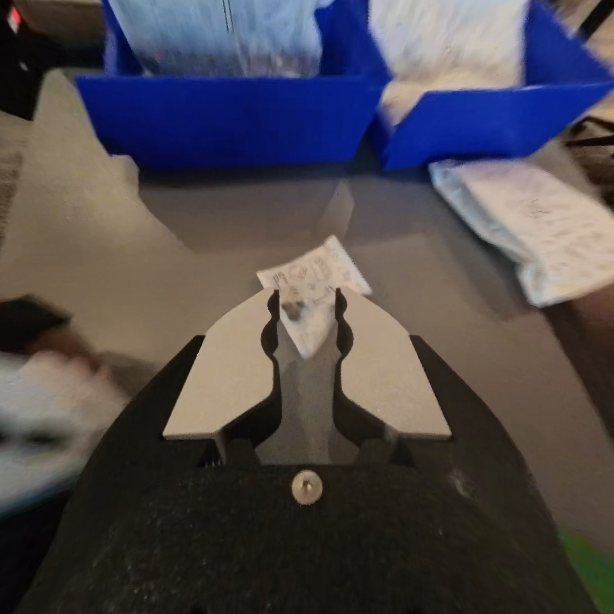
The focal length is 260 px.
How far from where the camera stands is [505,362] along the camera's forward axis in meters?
0.272

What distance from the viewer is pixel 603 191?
1.482m

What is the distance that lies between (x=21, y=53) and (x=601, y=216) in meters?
1.268

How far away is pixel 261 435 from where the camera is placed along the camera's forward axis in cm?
7.5

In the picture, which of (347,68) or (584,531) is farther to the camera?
(347,68)

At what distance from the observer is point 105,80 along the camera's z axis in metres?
0.207

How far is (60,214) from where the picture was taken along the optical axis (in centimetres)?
27.1

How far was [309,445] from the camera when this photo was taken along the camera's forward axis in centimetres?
22.1

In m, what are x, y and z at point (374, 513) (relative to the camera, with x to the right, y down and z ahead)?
(0.012, 0.037, 0.046)

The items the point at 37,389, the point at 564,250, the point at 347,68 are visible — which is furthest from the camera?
the point at 347,68

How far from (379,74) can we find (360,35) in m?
0.068

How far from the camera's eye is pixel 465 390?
7.3cm

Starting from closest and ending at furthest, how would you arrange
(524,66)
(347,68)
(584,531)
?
1. (584,531)
2. (347,68)
3. (524,66)

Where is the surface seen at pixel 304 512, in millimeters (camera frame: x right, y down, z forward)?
(0, 37, 46)

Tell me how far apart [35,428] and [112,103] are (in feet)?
0.867

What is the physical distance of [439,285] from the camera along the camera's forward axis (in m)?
0.297

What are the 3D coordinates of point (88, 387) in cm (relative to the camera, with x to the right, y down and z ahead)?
(-9.6, 3.5, 11.3)

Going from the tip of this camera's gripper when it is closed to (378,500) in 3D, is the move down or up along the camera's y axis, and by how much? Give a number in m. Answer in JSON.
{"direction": "down", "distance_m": 0.044}

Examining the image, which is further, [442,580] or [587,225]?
[587,225]

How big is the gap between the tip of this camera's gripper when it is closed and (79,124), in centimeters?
39.6

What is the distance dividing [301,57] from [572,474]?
0.541m

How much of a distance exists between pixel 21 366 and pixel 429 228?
37.1cm

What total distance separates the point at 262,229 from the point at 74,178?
0.710 feet

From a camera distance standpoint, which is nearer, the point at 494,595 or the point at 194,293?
the point at 494,595

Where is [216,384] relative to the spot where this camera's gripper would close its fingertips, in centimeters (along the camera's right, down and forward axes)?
(-2.7, 3.1, -6.9)

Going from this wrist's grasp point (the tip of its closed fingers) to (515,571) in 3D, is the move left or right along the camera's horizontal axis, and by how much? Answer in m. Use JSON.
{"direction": "right", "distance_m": 0.032}

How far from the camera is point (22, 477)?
10.0 cm
